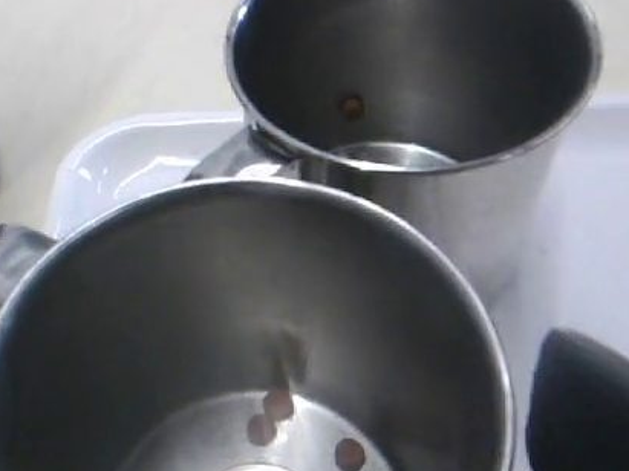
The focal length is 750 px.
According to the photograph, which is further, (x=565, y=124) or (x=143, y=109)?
(x=143, y=109)

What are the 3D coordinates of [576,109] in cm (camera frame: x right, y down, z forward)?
(5.5, -2.7, 16.4)

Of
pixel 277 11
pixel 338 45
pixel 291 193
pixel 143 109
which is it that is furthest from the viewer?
pixel 143 109

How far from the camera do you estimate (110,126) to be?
0.255m

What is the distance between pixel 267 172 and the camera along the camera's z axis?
0.535 feet

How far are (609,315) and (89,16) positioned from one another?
23.3cm

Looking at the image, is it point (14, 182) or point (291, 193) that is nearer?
point (291, 193)

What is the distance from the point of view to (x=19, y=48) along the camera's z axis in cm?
30.0

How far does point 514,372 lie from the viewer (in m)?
0.206

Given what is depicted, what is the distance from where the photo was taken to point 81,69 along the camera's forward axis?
291 mm

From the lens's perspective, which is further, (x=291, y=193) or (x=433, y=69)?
(x=433, y=69)

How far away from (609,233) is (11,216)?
7.40 inches

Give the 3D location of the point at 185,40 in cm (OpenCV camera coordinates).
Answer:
(-5.2, -8.0, 30.2)

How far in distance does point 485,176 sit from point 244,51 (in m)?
0.066

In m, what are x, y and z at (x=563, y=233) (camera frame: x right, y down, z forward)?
(0.075, -0.001, 0.236)

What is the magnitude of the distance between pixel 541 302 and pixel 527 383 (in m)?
0.027

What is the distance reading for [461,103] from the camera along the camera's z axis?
0.229 meters

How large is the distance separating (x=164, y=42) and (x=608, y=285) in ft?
0.619

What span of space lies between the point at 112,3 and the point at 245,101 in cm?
18.6

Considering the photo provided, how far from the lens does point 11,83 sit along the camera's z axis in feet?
0.938

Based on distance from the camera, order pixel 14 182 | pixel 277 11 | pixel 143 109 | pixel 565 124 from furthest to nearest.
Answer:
pixel 143 109, pixel 14 182, pixel 277 11, pixel 565 124

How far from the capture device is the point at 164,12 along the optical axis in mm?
314

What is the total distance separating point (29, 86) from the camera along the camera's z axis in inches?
11.19
